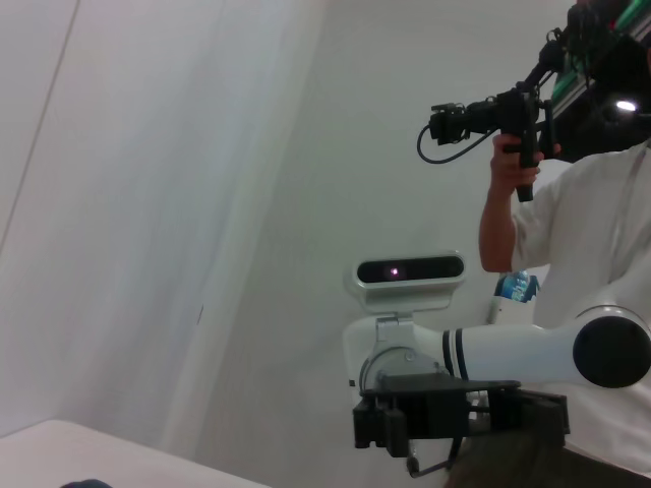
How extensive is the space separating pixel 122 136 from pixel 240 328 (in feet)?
3.193

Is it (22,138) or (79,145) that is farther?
(79,145)

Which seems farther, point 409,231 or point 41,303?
point 409,231

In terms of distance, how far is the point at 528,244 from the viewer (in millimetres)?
1036

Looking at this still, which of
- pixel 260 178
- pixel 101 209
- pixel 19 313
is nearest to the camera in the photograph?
pixel 19 313

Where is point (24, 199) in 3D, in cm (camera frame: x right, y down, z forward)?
(-29.9, -4.8, 63.5)

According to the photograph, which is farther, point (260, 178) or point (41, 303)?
point (260, 178)

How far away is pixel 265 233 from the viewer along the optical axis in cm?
168.6

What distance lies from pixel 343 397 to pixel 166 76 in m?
1.098

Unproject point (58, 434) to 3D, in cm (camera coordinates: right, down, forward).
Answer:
(-33.6, 24.2, 80.6)

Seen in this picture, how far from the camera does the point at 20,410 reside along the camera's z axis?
29.82 inches

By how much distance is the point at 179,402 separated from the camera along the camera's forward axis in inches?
55.12

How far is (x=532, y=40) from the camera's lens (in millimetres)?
1689

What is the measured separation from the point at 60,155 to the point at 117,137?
0.368 feet

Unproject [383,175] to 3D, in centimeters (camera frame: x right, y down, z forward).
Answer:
(17.6, -19.5, 168.0)

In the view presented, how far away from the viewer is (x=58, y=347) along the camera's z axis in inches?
31.27

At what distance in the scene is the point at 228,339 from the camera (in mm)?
1677

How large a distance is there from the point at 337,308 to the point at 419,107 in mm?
590

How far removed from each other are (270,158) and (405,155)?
1.293 feet

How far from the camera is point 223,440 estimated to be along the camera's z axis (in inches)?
66.76

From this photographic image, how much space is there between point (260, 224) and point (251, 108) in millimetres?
447

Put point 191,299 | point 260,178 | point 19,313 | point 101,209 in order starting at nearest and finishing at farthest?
point 19,313 < point 101,209 < point 191,299 < point 260,178

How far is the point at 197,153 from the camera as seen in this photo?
1.043m
